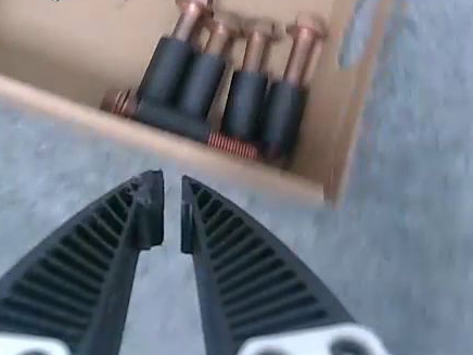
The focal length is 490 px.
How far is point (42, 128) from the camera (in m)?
0.242
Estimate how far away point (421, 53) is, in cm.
27.9
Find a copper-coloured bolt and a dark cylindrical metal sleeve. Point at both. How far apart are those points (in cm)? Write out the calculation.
Copper-coloured bolt: at (261, 33), depth: about 25.4 cm
Dark cylindrical metal sleeve: at (173, 54), depth: about 24.0 cm
Offset across the image: about 4.7 cm
Depth offset = 25.4 - 24.0 = 1.4 cm
Distance = sqrt(offset across the image^2 + depth offset^2) = sqrt(4.7^2 + 1.4^2) = 4.9 cm
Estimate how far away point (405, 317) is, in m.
0.252
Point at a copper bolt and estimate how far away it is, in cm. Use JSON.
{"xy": [309, 29], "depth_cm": 26.3}
